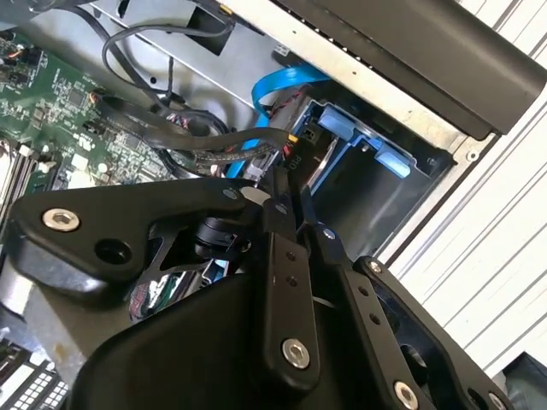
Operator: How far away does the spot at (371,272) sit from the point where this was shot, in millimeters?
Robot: 114 millimeters.
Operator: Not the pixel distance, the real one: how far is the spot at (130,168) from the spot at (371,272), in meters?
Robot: 0.263 meters.
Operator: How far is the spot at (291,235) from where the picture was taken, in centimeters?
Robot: 10.8 centimeters.
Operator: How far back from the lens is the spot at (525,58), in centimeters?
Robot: 13.4 centimeters.
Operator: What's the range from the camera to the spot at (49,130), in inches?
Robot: 12.0 inches.
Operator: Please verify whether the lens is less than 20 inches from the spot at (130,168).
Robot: Yes.
